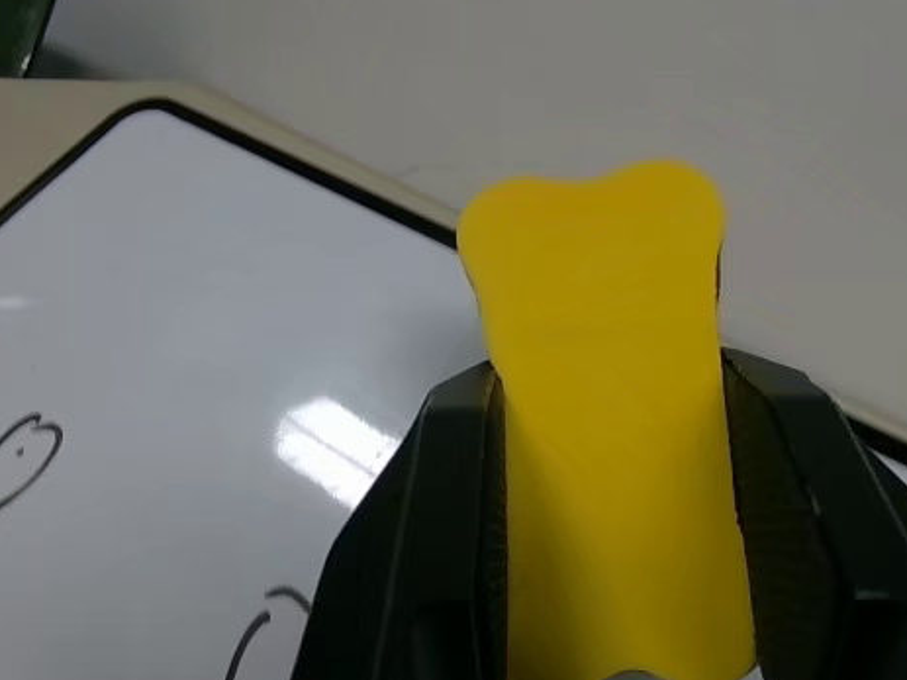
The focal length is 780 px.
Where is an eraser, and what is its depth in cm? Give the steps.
Position in the image: (610, 434)
Endpoints: (587, 178), (623, 672)
Apparent span = √((623 − 587)² + (672 − 178)²) = 495 px
True span ≈ 6.3 cm
Depth = focal length × true span / apparent span = 780 × 6.3 / 495 = 9.9 cm
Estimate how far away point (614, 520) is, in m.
0.090
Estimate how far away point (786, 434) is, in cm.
7.7
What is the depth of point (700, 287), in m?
0.099
